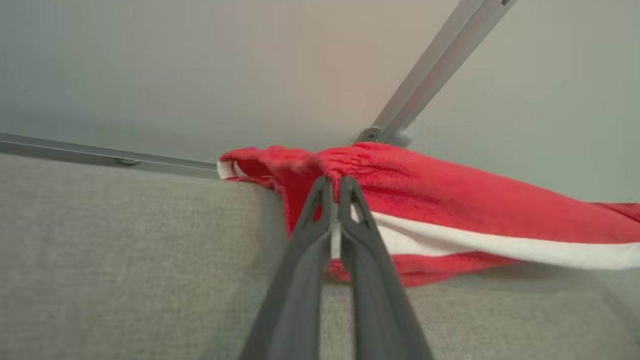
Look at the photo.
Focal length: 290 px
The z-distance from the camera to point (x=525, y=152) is 578 mm.
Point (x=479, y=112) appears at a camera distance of 483 mm.
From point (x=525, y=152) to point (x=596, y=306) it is 426 mm.
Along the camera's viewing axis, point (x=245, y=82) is 385 mm out.
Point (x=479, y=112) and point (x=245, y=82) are 386 mm apart.
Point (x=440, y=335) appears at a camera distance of 149 mm.
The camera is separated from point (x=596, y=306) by 233 mm.
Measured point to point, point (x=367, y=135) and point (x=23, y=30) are 462 mm apart.
